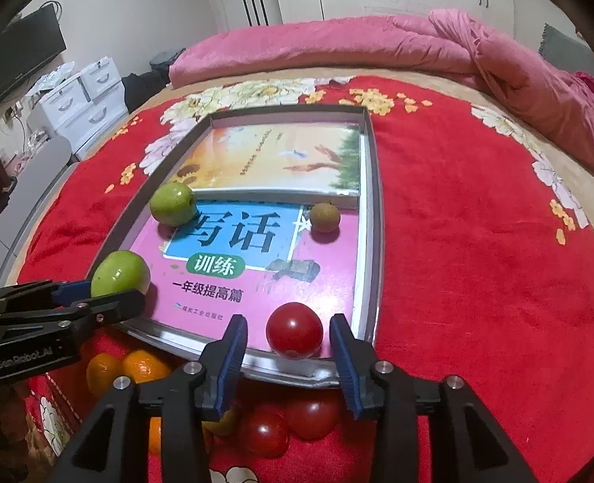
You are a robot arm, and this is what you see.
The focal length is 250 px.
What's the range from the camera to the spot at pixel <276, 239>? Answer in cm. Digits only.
18.9
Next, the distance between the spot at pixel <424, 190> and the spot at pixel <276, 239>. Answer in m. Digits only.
0.141
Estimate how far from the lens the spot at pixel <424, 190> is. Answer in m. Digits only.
0.200
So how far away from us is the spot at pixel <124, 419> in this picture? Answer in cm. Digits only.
4.1
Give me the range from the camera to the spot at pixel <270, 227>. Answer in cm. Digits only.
19.7
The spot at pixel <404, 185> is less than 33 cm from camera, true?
yes
